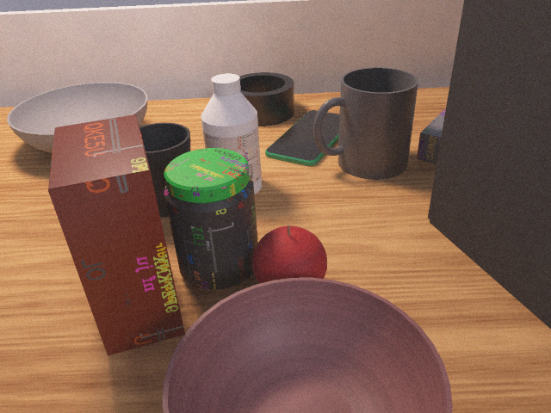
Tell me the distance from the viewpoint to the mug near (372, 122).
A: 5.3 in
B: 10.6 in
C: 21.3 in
C
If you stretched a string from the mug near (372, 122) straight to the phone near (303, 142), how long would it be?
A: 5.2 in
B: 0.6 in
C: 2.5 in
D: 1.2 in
A
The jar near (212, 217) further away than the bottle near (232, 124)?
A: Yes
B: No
B
